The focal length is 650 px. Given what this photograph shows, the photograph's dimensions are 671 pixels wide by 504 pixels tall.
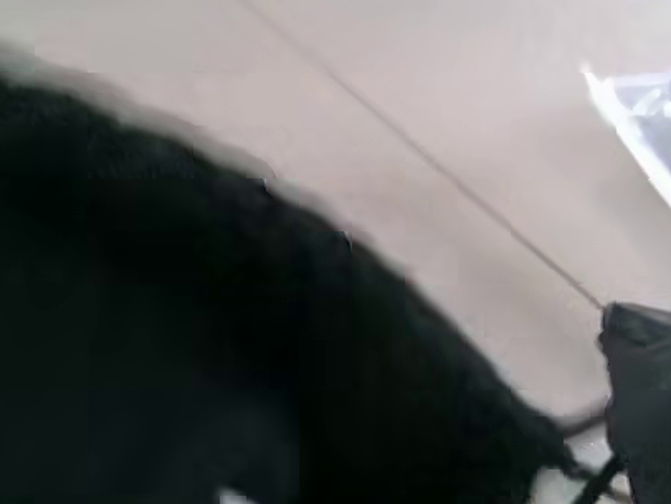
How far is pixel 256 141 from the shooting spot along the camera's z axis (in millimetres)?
246

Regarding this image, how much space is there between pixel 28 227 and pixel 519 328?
14.4cm

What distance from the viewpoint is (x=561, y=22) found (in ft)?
1.196

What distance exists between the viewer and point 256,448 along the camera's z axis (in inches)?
3.46

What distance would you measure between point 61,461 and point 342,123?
0.204 metres

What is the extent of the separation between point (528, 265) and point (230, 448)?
15.5cm

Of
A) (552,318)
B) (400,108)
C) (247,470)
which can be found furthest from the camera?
(400,108)

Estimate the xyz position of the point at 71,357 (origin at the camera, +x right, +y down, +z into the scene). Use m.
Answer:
(-0.036, 0.015, 0.087)

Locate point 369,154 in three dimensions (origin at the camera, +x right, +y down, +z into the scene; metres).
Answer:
(0.013, -0.037, 0.250)

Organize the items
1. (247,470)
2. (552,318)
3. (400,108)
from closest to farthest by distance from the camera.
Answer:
(247,470), (552,318), (400,108)

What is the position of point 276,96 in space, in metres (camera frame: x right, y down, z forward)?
(-0.024, -0.064, 0.269)

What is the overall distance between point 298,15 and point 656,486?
0.960 feet

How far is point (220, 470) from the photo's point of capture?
0.083m

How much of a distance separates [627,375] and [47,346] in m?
0.080

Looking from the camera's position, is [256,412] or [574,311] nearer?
[256,412]

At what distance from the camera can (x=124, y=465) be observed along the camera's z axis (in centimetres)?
7.9

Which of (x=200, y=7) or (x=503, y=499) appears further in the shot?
(x=200, y=7)

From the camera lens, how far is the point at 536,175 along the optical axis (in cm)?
25.2

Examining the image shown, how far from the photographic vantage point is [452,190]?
241 mm

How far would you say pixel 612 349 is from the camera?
0.317 ft

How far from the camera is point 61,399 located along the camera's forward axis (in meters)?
0.082

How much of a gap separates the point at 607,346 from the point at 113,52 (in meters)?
0.246

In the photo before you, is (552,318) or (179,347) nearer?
(179,347)
